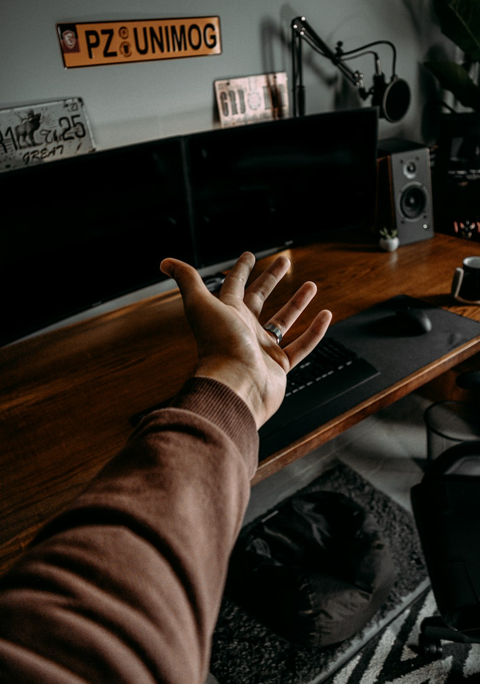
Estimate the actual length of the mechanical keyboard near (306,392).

Probably 41.0cm.

